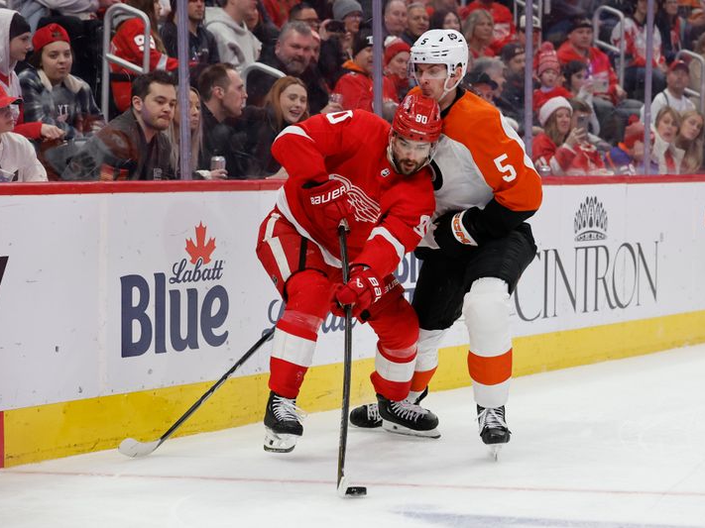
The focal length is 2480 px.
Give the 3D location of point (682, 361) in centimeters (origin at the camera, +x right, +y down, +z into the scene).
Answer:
(169, 50, 1266)

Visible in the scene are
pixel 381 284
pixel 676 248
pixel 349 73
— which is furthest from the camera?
pixel 676 248

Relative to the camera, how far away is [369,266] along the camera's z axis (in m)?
7.66

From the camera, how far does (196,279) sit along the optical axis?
8850 mm

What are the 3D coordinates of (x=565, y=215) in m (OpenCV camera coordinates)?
(1.05, -0.24, 12.18)

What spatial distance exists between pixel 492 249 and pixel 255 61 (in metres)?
1.96

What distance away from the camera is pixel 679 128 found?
581 inches

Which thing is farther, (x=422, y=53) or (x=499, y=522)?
(x=422, y=53)

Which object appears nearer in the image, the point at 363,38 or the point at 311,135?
the point at 311,135

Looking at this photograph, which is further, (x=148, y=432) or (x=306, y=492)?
(x=148, y=432)

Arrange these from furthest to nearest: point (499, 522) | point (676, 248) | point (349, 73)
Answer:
1. point (676, 248)
2. point (349, 73)
3. point (499, 522)

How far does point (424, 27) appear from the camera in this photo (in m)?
11.6

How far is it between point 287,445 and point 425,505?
3.54 feet

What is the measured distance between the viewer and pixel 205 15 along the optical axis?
931 centimetres

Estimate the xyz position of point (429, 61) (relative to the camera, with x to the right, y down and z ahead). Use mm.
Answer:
(251, -657, 8040)

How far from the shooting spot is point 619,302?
42.4 ft

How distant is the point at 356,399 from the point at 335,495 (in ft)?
10.7

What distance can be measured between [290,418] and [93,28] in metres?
1.66

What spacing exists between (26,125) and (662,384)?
13.4ft

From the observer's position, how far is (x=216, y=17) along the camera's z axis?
9.38 meters

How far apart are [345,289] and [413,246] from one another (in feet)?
1.72

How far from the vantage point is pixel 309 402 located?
9.74m

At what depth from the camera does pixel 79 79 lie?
8.45 m
